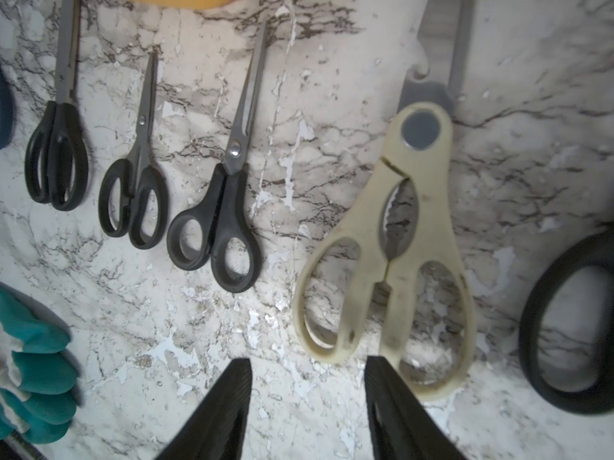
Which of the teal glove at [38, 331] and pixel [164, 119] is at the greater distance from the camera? The teal glove at [38, 331]
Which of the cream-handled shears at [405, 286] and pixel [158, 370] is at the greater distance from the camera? Pixel [158, 370]
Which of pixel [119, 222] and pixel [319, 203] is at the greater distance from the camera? Pixel [119, 222]
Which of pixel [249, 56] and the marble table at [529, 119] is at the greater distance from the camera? Pixel [249, 56]
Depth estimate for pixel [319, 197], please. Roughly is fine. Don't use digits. One hundred thirty-seven millimetres
